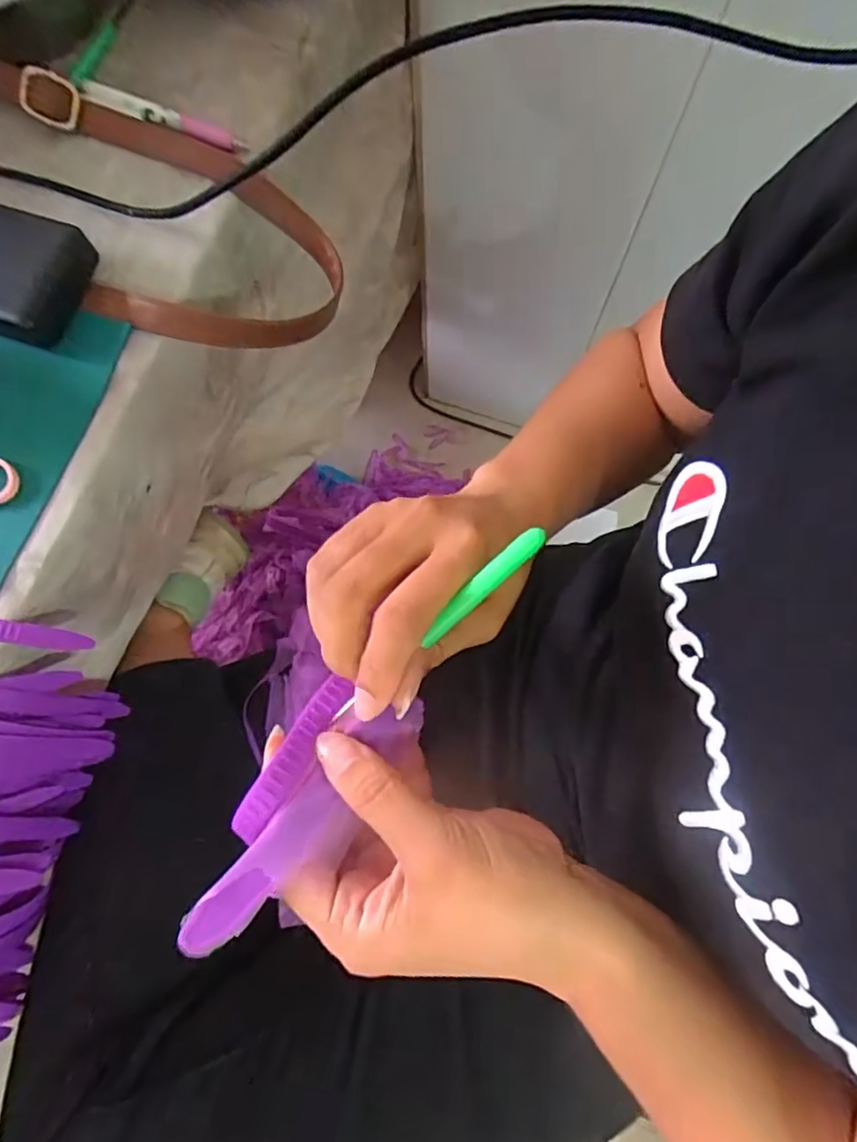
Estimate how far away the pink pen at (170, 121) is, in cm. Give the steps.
Edges: (80, 87), (242, 146)
Physical size across the line of sight ≈ 11.0 cm
Apparent size = sqrt((242 - 80)^2 + (146 - 87)^2) = 172 px
Focal length ≈ 580 px
Depth = focal length * physical size / apparent size = 580 * 11.0 / 172 = 37.1 cm
